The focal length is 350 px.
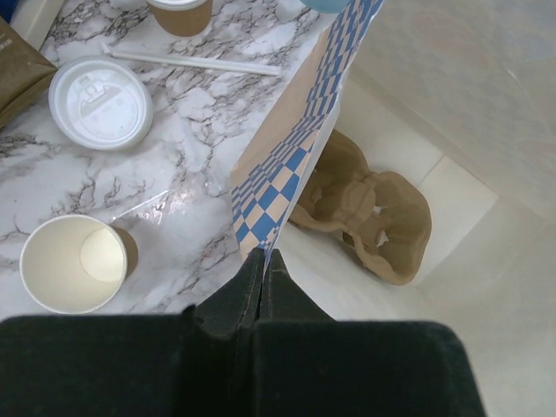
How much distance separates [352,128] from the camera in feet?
1.28

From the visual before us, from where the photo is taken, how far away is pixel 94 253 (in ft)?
1.26

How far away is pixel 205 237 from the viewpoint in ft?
1.33

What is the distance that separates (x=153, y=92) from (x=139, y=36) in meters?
0.07

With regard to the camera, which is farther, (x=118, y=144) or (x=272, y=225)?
(x=118, y=144)

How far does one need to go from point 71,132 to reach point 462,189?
43.5cm

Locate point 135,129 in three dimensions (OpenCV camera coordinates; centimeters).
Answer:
(-15.1, -8.4, 36.7)

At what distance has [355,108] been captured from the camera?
390 mm

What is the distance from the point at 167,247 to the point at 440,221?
0.33 meters

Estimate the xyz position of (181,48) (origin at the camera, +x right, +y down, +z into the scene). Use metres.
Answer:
(-0.114, -0.190, 0.410)

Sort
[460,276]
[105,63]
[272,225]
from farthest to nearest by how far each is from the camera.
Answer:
[460,276]
[105,63]
[272,225]

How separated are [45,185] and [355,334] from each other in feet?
1.46

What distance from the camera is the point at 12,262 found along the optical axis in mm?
377

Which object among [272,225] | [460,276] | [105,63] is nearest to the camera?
[272,225]

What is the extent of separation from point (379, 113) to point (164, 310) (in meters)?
0.33

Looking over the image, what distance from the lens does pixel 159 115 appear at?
404mm

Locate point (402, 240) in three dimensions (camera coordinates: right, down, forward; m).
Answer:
(0.132, 0.034, 0.364)

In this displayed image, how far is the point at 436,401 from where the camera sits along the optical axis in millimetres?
29

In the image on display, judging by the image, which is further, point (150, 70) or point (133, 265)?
point (150, 70)

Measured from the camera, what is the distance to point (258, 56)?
1.384ft

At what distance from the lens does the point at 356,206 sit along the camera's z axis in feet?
1.07

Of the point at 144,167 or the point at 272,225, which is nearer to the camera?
the point at 272,225

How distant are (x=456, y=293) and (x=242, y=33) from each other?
38.9 centimetres
